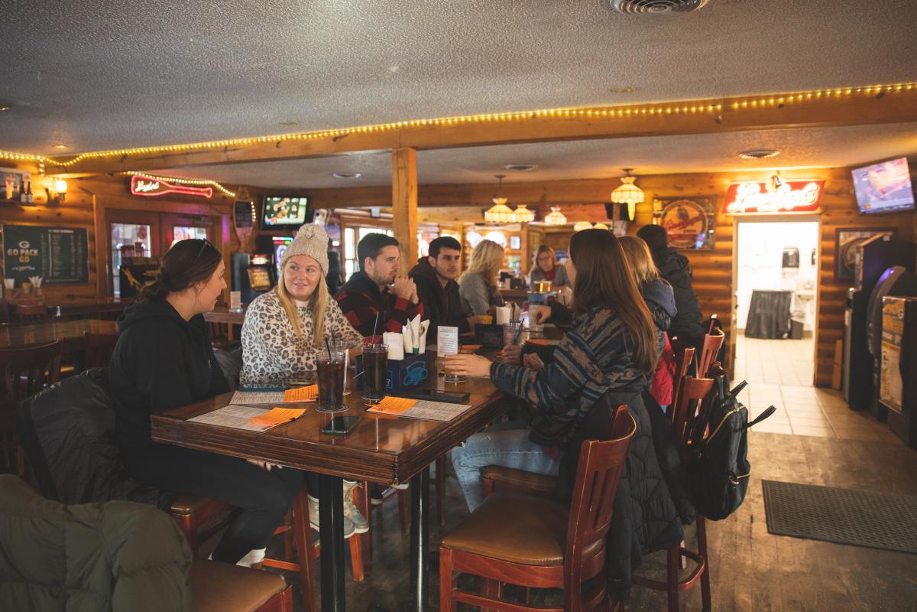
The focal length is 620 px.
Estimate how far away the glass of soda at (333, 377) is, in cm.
197.8
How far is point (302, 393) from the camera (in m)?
2.133
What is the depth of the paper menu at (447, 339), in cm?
267.1
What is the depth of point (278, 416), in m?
1.878
